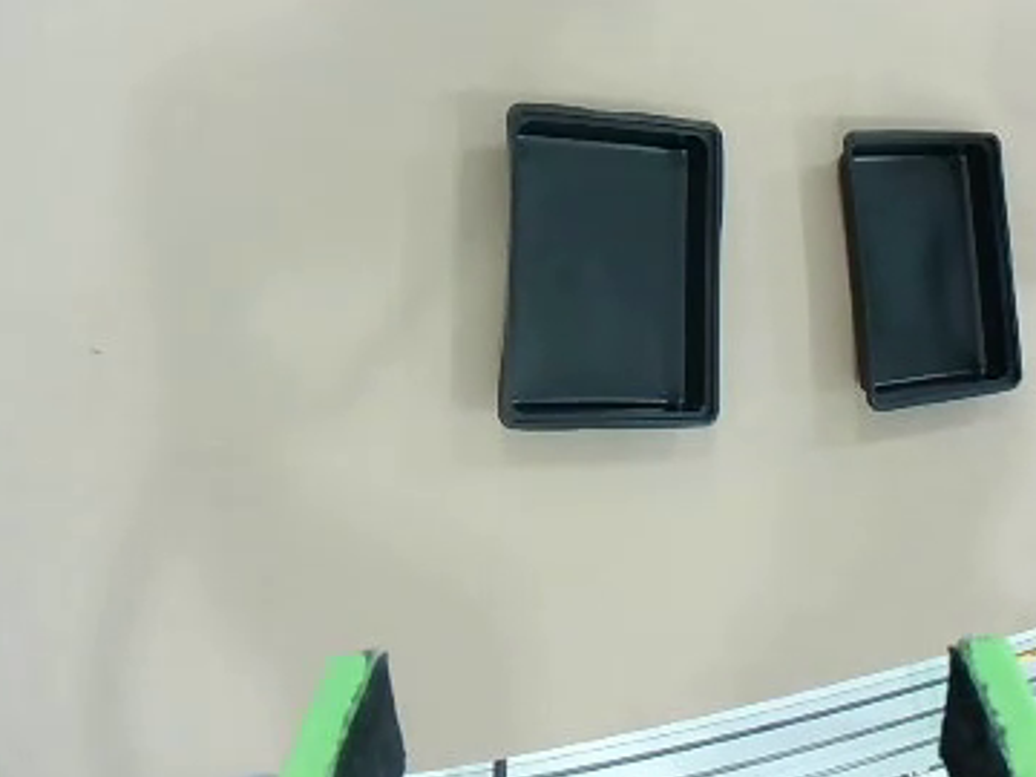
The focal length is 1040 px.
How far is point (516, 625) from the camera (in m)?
0.625
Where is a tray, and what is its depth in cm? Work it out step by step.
Position in the image: (617, 191)
Edge pixels: (509, 265), (716, 269)
Size in pixels = √((716 - 509)² + (269 - 265)²) = 207 px
Actual size ≈ 13.0 cm
Depth = focal length · actual size / size in pixels = 1040 · 13.0 / 207 = 65.3 cm
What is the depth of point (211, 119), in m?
0.547
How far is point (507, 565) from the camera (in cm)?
62.3
